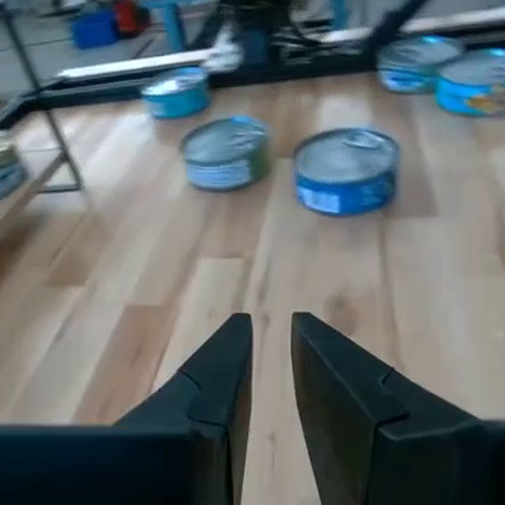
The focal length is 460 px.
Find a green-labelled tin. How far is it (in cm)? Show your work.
Position in the image: (226, 145)
Opposite edges: (186, 162), (267, 146)
Span in the image = sqrt((267 - 186)^2 + (162 - 146)^2) = 83 px
True span ≈ 7.5 cm
Distance from the camera = focal length * true span / span in the image = 460 * 7.5 / 83 = 41.6 cm
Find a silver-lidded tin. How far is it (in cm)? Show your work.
Position in the image: (414, 56)
Opposite edges: (378, 63), (445, 63)
Span in the image = 445 - 378 = 67 px
True span ≈ 7.0 cm
Distance from the camera = focal length * true span / span in the image = 460 * 7.0 / 67 = 48.1 cm
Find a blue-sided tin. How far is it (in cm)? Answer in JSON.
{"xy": [486, 82], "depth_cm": 42.4}
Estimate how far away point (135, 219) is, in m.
0.409
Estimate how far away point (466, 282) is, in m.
0.283
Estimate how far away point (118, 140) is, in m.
0.553
